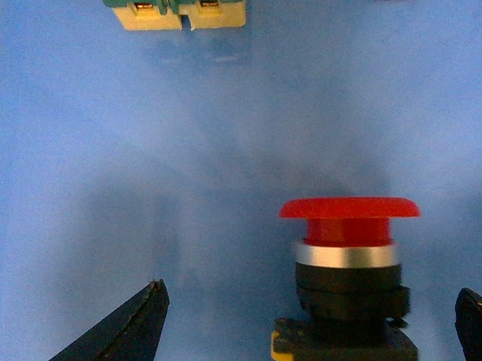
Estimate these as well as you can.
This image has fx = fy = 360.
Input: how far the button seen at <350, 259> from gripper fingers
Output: approximately 17 millimeters
